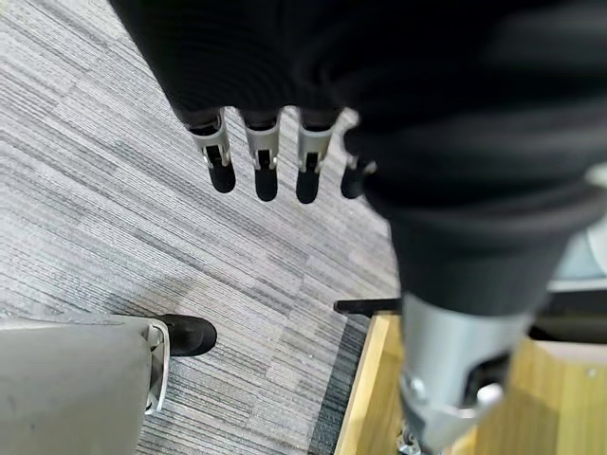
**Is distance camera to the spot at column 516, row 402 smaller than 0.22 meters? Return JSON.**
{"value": false}

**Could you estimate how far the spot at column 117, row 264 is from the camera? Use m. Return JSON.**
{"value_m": 0.488}

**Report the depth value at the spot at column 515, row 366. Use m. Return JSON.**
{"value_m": 0.437}

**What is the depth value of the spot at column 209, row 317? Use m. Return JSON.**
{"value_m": 0.539}

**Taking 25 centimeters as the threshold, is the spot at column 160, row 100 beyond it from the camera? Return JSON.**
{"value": true}

